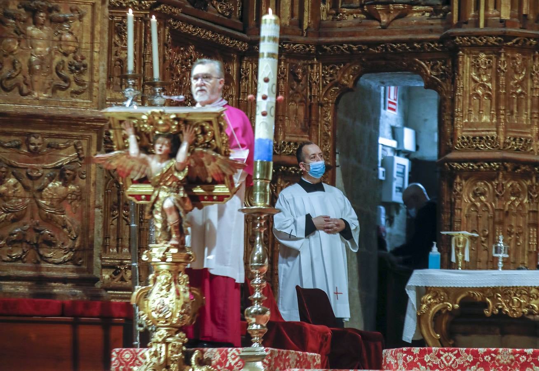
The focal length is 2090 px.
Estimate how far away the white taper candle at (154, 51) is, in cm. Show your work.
Opposite edges: (153, 15), (156, 80)
Physical size ~ 38.5 cm
Size in the image = sqrt((156 - 153)**2 + (80 - 15)**2) = 65 px
Depth = focal length * physical size / size in the image = 2090 * 38.5 / 65 = 1237.9 cm
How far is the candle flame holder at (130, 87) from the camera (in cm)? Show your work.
Opposite edges: (130, 72), (132, 106)
Physical size ~ 20.1 cm
Size in the image = sqrt((132 - 130)**2 + (106 - 72)**2) = 34 px
Depth = focal length * physical size / size in the image = 2090 * 20.1 / 34 = 1235.6 cm
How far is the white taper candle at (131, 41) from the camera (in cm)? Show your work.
Opposite edges: (130, 8), (130, 73)
Physical size ~ 37.8 cm
Size in the image = 73 - 8 = 65 px
Depth = focal length * physical size / size in the image = 2090 * 37.8 / 65 = 1215.4 cm
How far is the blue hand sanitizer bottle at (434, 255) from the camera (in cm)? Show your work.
Opposite edges: (434, 241), (434, 269)
Physical size ~ 22.6 cm
Size in the image = 269 - 241 = 28 px
Depth = focal length * physical size / size in the image = 2090 * 22.6 / 28 = 1686.9 cm
